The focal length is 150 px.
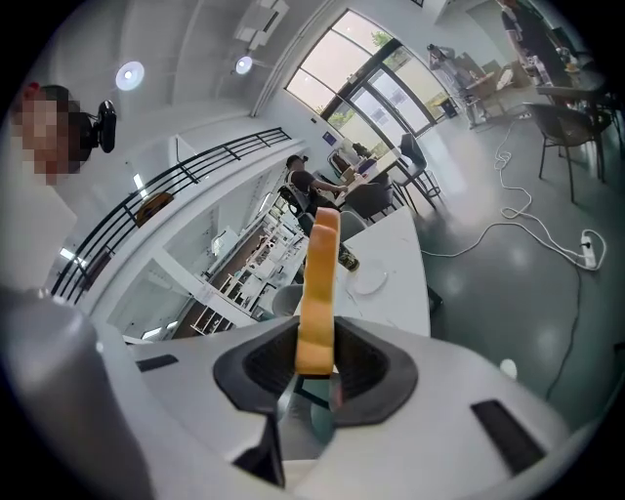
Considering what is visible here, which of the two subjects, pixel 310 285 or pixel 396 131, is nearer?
pixel 310 285

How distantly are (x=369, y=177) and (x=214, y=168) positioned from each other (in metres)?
3.358

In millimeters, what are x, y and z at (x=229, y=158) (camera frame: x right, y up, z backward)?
(-2204, 2234, -3056)

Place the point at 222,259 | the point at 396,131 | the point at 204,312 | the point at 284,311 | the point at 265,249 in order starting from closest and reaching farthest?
1. the point at 284,311
2. the point at 222,259
3. the point at 265,249
4. the point at 396,131
5. the point at 204,312

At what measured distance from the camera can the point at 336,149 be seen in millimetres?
4313

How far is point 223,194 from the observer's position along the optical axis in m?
2.490

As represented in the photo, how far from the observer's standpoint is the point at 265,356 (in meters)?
0.067

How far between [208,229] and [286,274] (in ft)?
8.091

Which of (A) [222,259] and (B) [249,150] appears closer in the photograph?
(A) [222,259]

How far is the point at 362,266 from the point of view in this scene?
0.622 meters

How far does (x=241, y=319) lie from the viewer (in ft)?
6.585

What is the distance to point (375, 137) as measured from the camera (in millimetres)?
3740

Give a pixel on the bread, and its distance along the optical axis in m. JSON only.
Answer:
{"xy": [316, 288], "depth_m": 0.101}

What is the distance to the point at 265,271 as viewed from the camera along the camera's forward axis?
8.508 feet

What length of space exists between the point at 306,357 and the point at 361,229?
1.211m

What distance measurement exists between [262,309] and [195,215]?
6.415ft

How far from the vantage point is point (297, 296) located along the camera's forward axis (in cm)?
112.9

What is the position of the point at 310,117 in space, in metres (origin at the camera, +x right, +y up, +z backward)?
(-0.214, 4.257, -3.903)
